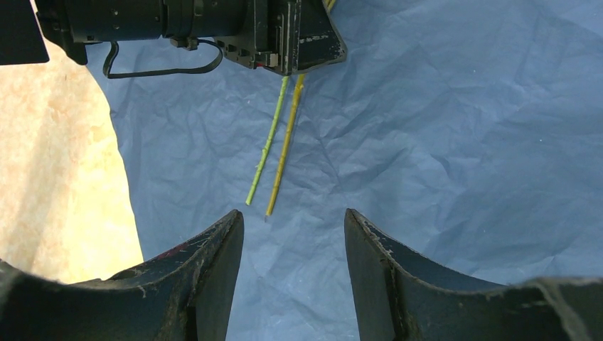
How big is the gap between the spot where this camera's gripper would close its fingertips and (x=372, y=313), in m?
0.065

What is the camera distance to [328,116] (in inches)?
12.46

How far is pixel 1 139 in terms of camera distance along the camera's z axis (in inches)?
21.18

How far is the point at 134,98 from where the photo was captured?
42.3 cm

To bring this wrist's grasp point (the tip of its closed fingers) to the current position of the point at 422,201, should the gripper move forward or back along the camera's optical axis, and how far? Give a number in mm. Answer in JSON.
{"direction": "forward", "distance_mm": 116}

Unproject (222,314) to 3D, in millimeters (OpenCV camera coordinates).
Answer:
(-28, 51, 109)

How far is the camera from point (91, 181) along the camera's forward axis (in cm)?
44.2

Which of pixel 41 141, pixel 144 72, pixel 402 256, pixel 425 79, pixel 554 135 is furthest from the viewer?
pixel 41 141

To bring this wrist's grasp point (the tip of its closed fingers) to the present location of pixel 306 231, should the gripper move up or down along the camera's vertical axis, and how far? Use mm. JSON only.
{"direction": "down", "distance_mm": 39}

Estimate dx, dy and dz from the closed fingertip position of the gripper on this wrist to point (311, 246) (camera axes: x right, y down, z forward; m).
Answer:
(0.014, 0.053, 0.156)

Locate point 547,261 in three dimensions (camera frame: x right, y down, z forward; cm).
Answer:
(17.7, 6.5, 21.9)

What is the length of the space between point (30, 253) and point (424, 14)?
636 millimetres

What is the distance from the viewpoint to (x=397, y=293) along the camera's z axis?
7.3 cm

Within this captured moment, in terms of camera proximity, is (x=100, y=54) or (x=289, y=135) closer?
(x=289, y=135)

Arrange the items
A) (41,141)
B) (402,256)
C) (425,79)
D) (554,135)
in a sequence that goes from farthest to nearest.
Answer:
(41,141) → (425,79) → (554,135) → (402,256)

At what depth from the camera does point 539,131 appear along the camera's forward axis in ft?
0.796

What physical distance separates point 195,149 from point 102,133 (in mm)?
175

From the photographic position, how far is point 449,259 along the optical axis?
0.245 m

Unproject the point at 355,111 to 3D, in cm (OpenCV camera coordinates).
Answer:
(5.3, -6.0, 30.5)

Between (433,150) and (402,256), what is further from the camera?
(433,150)

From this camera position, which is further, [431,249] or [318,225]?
[318,225]

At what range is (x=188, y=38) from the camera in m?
0.204

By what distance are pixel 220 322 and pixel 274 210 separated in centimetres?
22.2

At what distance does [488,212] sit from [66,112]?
1.923 feet

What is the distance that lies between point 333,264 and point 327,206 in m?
0.056

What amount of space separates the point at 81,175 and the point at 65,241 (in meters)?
0.099

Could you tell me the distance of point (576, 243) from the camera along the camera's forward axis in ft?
0.712
